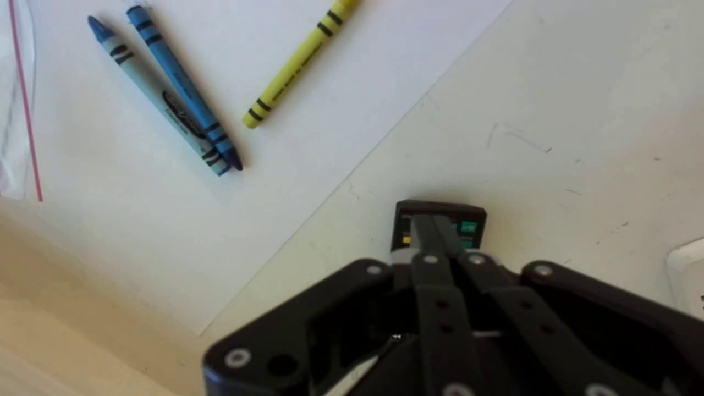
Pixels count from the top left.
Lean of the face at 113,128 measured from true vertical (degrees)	89
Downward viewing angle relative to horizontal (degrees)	66
